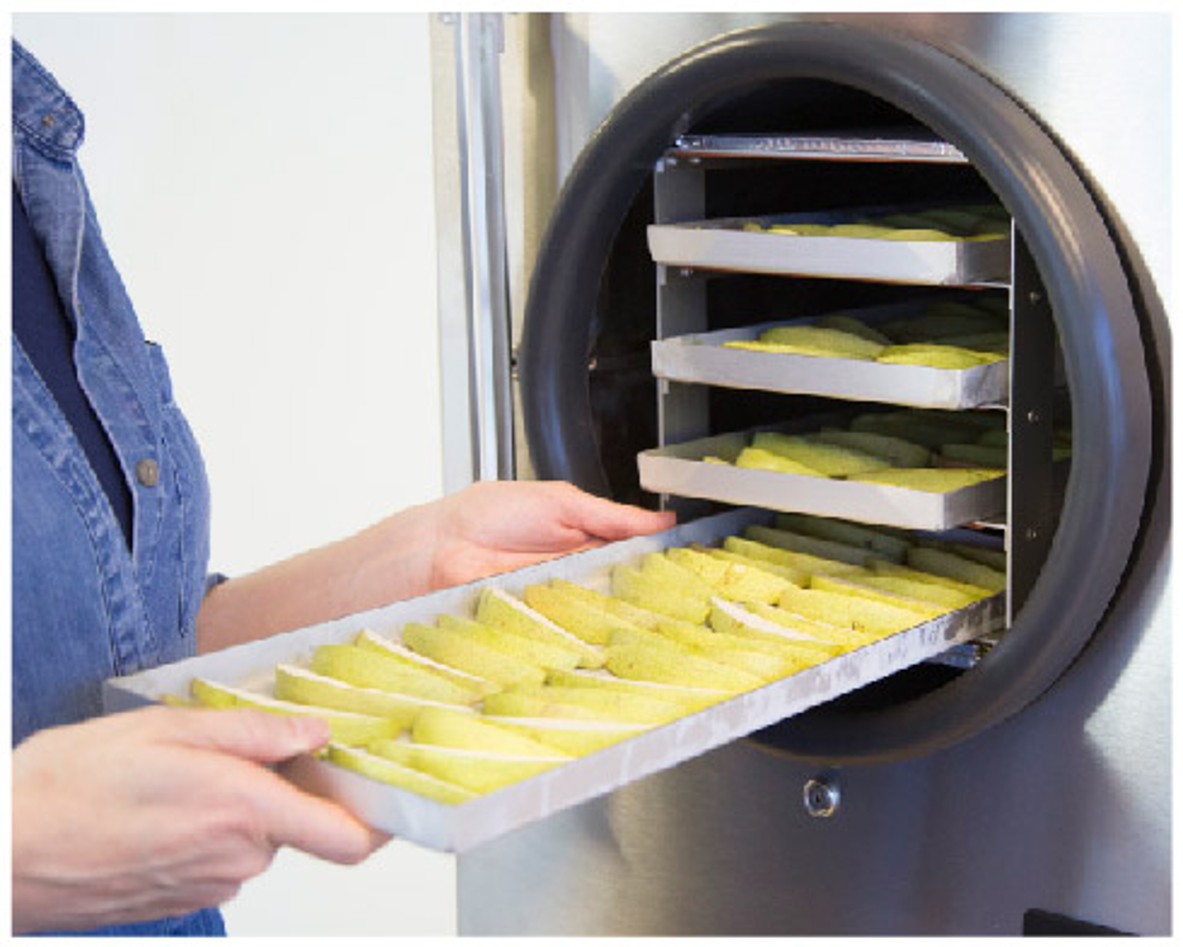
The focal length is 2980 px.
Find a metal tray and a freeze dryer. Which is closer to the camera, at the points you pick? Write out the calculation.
Metal tray: pixel (575, 771), depth ≈ 129.0 cm
Freeze dryer: pixel (1080, 544), depth ≈ 147.0 cm
Comparison: 129.0 < 147.0
Closer: metal tray
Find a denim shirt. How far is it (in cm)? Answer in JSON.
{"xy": [56, 479], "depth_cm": 141.9}
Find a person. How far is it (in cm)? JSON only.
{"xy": [158, 588], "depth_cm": 150.2}
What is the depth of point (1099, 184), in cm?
148.0
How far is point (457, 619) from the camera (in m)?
1.529
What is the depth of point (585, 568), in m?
1.612
